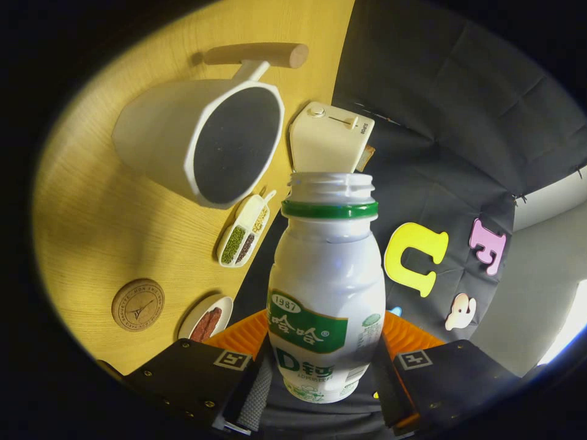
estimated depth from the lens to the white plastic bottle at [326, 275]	7 centimetres
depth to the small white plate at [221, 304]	45 centimetres
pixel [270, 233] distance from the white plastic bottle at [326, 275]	71 centimetres
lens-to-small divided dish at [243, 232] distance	46 centimetres
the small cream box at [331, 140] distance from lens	47 centimetres
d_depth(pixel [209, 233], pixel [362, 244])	28 centimetres
